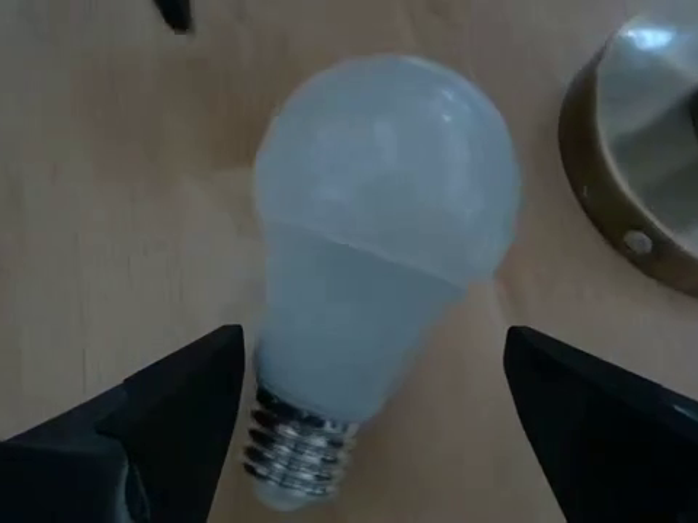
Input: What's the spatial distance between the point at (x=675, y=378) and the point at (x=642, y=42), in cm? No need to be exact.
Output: ~10cm.
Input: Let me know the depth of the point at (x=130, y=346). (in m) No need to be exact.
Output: ~0.12m.
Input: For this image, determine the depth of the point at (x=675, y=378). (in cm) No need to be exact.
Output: ~13cm.
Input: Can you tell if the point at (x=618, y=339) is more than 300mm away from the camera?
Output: Nope.
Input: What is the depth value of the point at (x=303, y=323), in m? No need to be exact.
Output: ~0.09m.
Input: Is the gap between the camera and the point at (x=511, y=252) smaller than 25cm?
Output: Yep.
